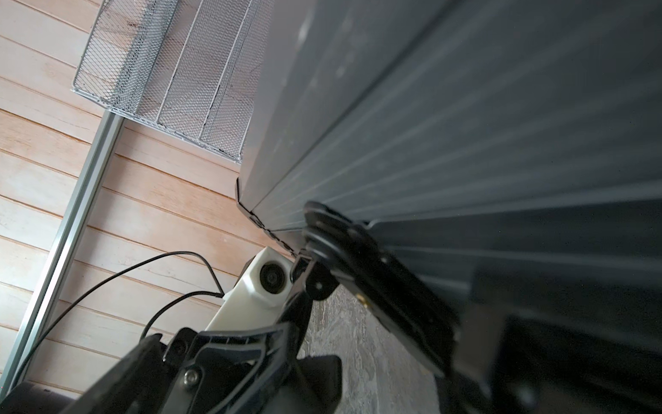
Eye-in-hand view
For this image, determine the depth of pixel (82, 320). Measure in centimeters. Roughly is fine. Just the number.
50
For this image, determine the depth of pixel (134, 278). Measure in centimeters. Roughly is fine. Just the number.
52
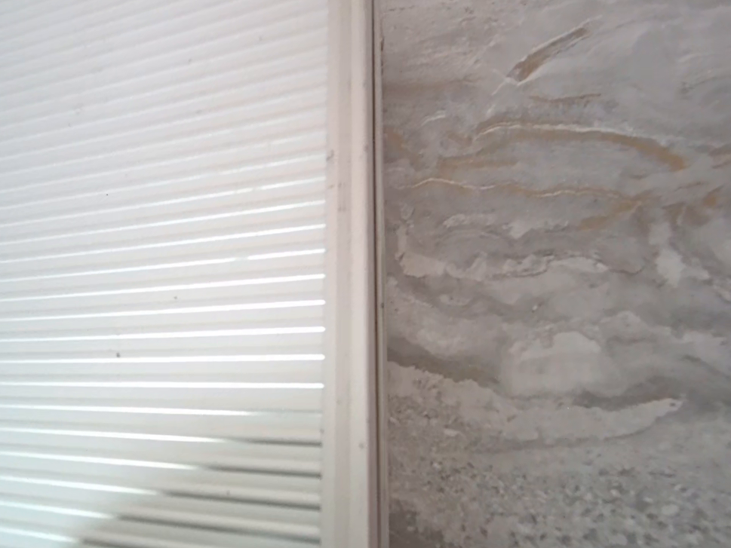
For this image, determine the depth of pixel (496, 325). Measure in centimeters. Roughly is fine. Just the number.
16
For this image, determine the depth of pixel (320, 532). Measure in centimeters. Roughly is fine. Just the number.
9
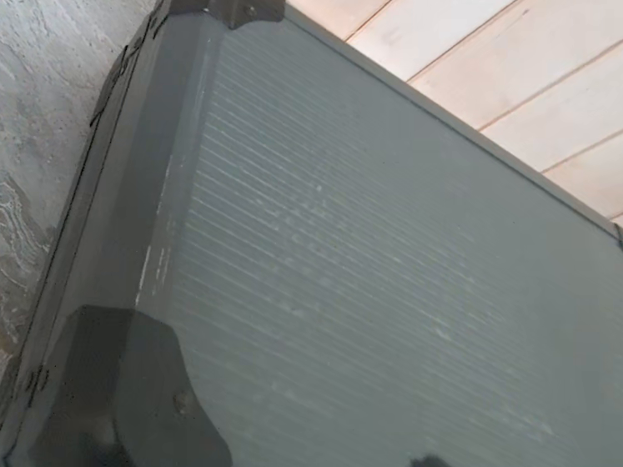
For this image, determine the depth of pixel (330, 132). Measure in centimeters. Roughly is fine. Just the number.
23
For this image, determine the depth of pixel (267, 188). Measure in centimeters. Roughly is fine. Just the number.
20
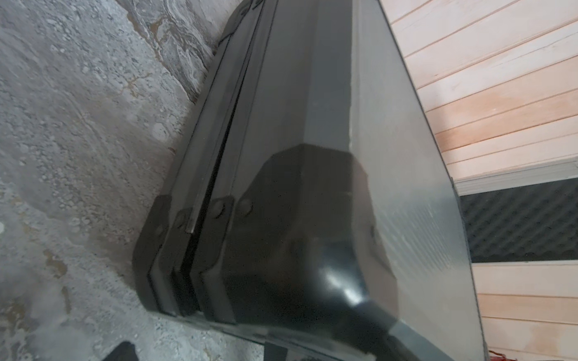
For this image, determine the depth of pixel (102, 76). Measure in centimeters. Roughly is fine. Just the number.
13
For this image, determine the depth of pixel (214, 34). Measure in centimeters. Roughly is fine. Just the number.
21
